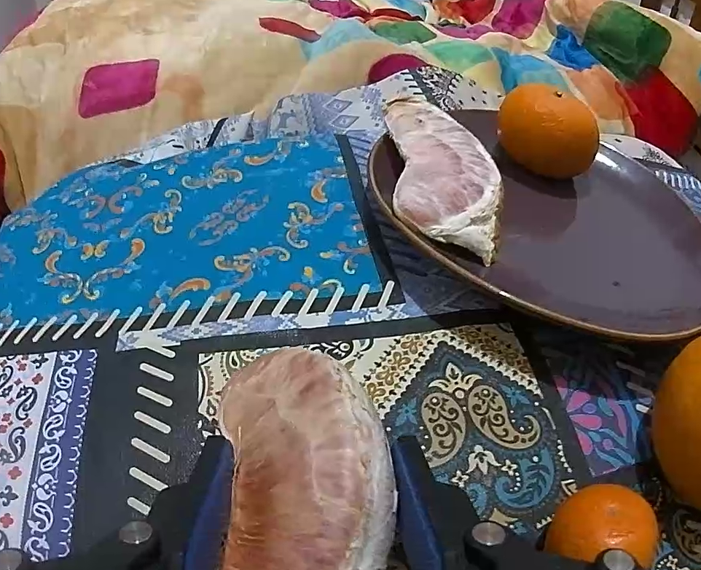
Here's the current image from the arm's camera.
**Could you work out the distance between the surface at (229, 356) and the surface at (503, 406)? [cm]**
About 9.6 cm, straight-line.

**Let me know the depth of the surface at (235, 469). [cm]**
Roughly 10.9 cm from the viewpoint.

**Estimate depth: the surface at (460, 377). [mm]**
150 mm, roughly.

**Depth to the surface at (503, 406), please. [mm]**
That's 142 mm.

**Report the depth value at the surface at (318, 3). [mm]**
I'd estimate 762 mm.

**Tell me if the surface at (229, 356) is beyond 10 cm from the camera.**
Yes.

